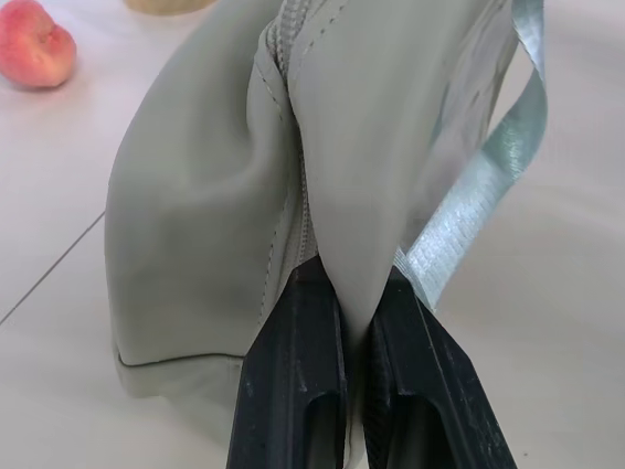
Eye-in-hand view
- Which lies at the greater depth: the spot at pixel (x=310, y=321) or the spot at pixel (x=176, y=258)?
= spot at pixel (x=176, y=258)
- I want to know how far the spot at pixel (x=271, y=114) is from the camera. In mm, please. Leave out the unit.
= 87
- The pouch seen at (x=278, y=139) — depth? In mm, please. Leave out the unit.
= 87
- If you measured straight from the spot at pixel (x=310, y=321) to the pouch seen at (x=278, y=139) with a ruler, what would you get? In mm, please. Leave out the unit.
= 40
